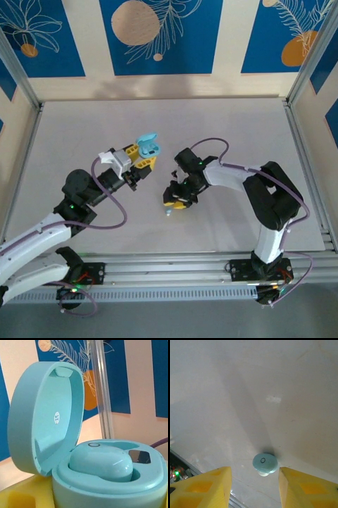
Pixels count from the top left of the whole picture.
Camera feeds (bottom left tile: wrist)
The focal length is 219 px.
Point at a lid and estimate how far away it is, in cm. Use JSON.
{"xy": [44, 417], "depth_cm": 8.4}
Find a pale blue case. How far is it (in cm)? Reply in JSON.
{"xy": [108, 494], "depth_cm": 5.8}
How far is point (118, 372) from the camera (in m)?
0.876
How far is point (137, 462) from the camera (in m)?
0.077
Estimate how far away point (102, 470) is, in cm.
6.6
